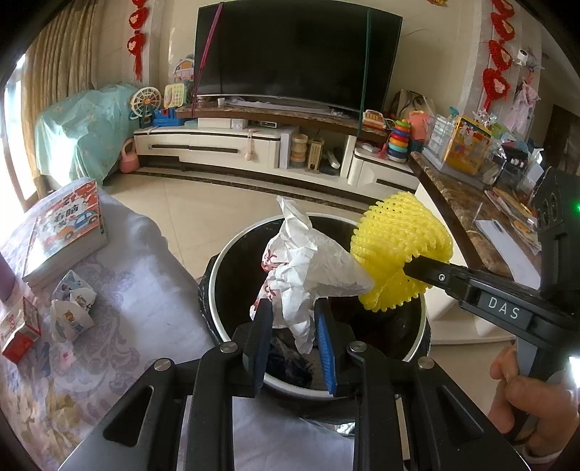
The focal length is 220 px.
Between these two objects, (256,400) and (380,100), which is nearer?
(256,400)

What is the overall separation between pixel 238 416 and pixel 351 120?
4.265 ft

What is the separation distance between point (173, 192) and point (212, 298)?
1249mm

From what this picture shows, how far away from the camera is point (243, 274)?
22.8 cm

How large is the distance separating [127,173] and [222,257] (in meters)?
1.715

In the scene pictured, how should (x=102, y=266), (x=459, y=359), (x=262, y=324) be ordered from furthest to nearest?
1. (x=459, y=359)
2. (x=102, y=266)
3. (x=262, y=324)

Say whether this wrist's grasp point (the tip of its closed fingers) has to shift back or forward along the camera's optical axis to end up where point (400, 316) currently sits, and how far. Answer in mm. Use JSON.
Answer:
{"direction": "forward", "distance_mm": 66}

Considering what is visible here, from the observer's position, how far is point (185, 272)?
0.224 meters

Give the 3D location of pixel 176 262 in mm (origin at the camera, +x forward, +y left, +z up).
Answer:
(232, 135, -16)

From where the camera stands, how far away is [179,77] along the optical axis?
1112mm

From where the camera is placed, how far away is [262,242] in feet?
0.799

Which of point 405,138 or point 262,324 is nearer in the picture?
point 262,324

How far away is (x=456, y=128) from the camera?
1.700 ft

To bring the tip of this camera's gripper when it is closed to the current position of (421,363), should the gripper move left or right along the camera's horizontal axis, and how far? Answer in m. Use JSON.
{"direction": "right", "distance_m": 0.046}

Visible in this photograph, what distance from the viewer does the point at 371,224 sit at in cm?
15.3

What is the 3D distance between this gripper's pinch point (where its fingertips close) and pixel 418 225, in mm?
99

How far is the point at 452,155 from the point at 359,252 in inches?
29.99

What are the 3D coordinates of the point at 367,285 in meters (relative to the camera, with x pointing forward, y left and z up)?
(0.129, -0.045, -0.023)

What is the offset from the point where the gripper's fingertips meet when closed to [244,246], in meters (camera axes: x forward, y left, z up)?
(0.096, 0.050, 0.036)

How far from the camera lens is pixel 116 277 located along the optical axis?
0.186 m

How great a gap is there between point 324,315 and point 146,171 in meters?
1.720

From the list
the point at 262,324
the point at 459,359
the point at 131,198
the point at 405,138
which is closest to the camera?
the point at 262,324

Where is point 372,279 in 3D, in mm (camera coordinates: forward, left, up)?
(134, -50, -19)

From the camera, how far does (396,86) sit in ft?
3.253

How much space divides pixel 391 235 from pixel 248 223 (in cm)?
93.7

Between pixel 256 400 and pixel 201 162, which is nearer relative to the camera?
pixel 256 400

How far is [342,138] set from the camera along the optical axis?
1.221 m
